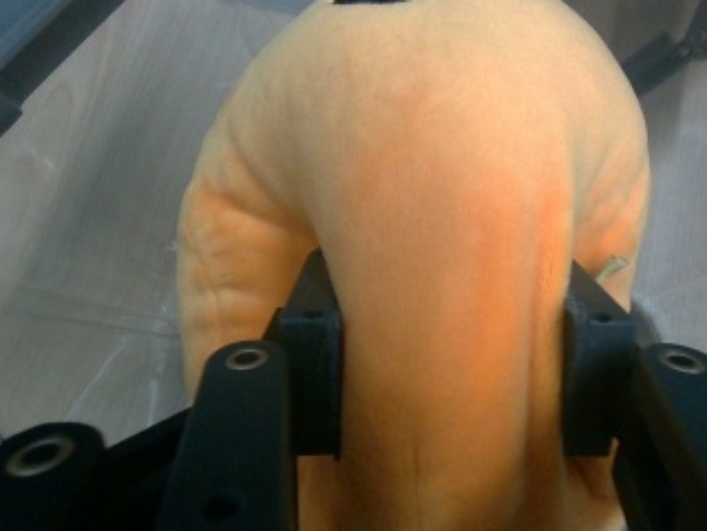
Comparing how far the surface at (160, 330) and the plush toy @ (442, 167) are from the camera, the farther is the surface at (160, 330).
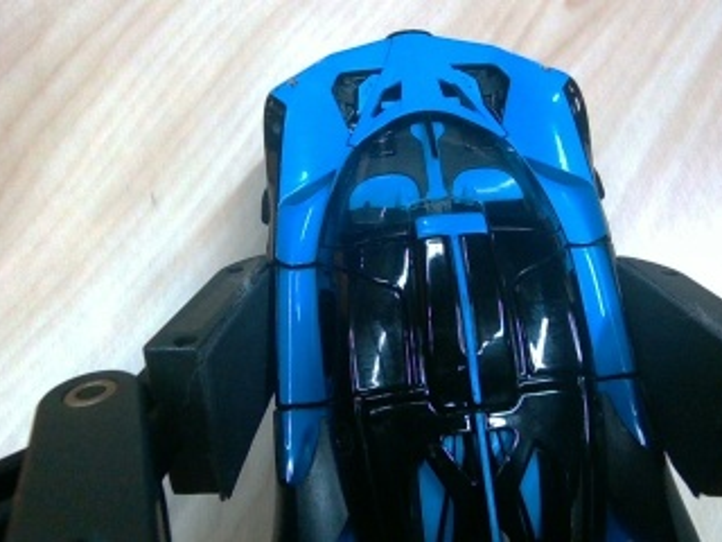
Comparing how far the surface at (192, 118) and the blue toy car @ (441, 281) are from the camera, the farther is the surface at (192, 118).
